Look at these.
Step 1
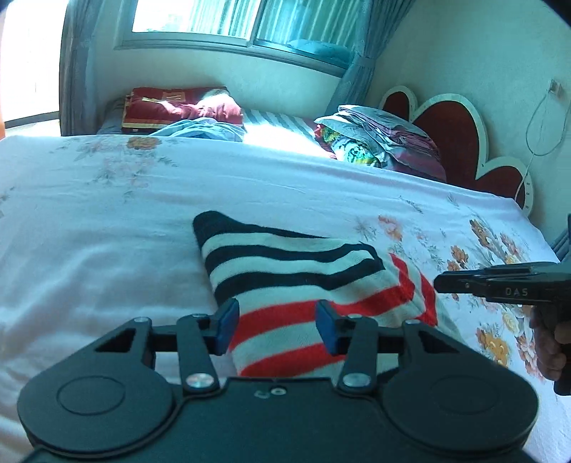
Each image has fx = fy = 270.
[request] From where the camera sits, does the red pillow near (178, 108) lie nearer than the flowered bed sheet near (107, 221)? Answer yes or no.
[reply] No
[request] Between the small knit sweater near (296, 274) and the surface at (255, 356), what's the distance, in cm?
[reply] 8.9 centimetres
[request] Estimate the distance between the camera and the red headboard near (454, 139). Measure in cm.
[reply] 131.7 centimetres
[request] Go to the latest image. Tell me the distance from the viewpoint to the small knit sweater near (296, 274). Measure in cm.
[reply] 23.1 centimetres
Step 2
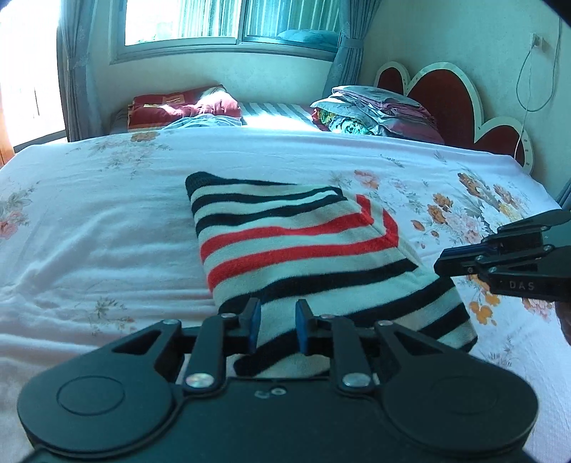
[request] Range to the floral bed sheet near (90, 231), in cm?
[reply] 25.6 centimetres
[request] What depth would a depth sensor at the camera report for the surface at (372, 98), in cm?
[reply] 116.4 centimetres
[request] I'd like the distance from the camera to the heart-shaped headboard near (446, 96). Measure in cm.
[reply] 125.4 centimetres
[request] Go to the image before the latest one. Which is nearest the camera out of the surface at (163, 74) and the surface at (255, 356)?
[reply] The surface at (255, 356)
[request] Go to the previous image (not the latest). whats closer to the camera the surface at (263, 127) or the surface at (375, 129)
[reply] The surface at (375, 129)
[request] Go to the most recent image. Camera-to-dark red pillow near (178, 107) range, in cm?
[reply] 126.8 centimetres
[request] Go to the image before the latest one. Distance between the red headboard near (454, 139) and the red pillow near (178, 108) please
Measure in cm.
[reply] 160.1 centimetres
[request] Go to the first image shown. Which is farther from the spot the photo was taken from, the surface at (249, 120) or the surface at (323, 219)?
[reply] The surface at (249, 120)
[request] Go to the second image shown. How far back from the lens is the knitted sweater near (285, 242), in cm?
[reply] 24.1 centimetres
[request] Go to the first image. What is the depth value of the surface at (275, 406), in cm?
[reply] 5.2 centimetres
